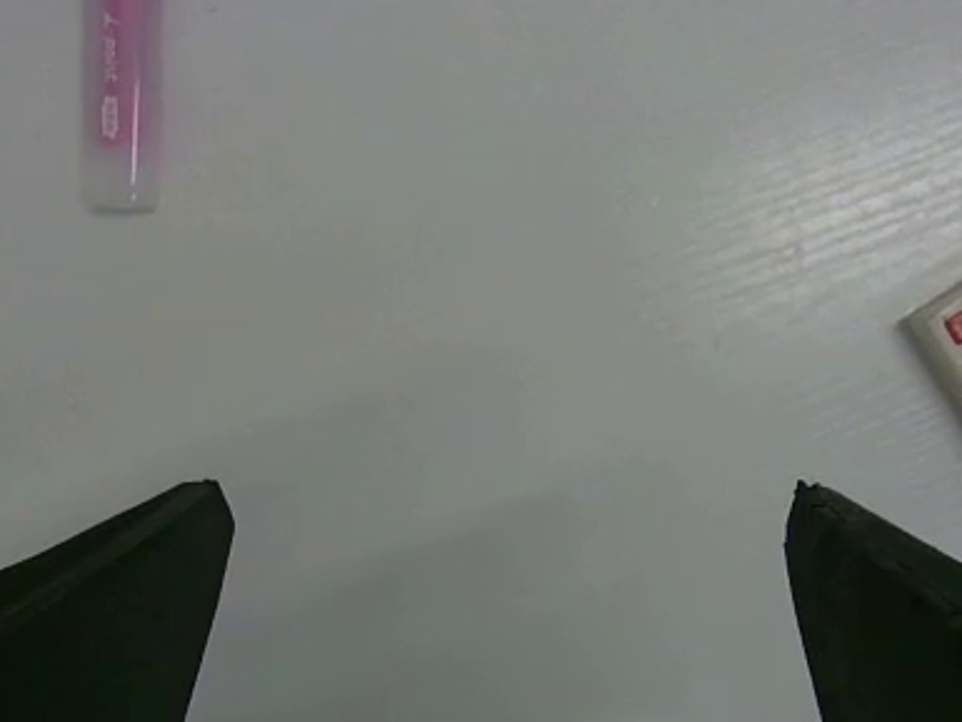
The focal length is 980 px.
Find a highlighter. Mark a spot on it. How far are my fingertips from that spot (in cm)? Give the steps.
Where the fingertips would meet: at (497, 505), depth ~ 14.9 cm
Highlighter: at (121, 21), depth ~ 30.5 cm
Ahead = object depth - fingertip depth = 30.5 - 14.9 = 15.6 cm
Right of the fingertips ~ -12.5 cm
Down from the fingertips ~ -13.2 cm
Distance = sqrt(ahead**2 + right**2 + down**2) = sqrt(15.6**2 + (-12.5)**2 + (-13.2)**2) = 24.0 cm
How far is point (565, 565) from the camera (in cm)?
31.3
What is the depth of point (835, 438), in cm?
30.5
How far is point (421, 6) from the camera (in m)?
0.31
